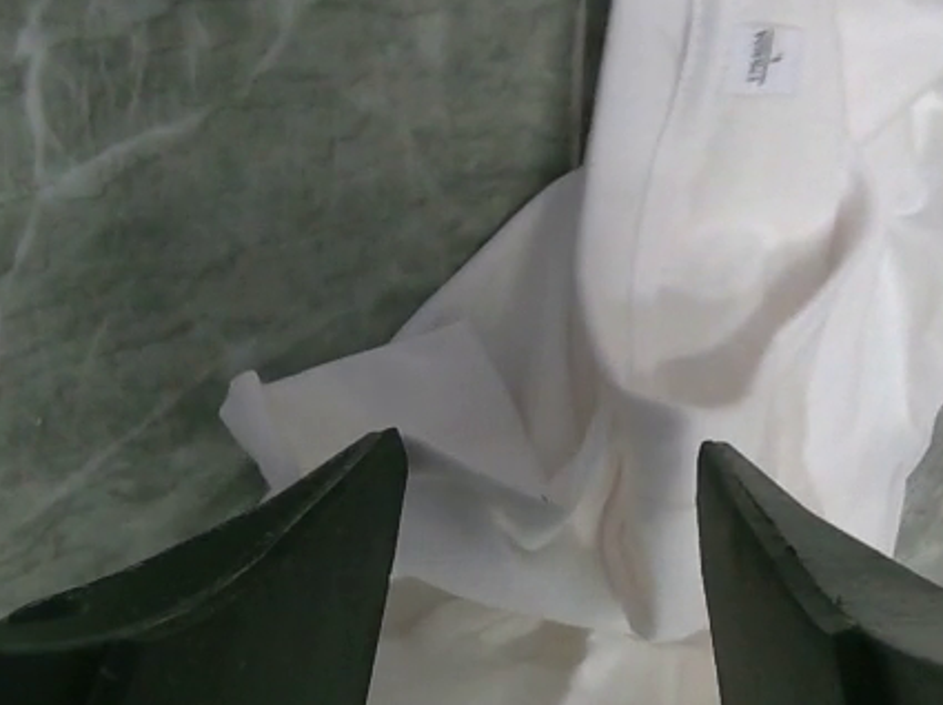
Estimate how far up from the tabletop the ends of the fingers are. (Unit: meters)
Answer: 0.06m
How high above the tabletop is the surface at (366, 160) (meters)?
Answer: 0.00m
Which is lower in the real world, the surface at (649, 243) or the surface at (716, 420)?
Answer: the surface at (649, 243)
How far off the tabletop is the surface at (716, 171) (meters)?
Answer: 0.03m
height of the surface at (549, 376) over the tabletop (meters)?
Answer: 0.02m
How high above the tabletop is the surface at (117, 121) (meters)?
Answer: 0.00m
